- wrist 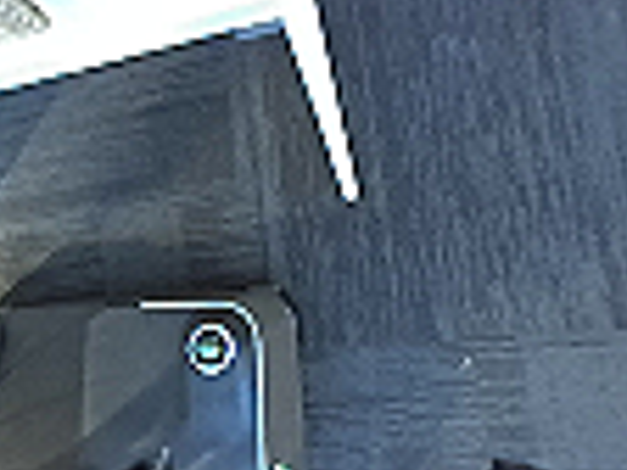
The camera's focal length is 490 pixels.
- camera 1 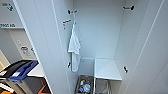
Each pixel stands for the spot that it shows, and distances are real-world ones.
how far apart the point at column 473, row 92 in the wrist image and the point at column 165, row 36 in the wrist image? 57.7 cm
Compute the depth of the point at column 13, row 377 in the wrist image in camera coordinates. 63.1 cm
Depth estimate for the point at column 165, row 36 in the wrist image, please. 93.4 cm
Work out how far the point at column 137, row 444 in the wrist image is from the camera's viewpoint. 54.3 cm
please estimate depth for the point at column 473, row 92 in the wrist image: 86.1 cm
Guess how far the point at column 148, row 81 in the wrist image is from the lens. 95.3 cm
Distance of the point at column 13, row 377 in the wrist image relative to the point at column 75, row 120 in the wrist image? 55.7 cm
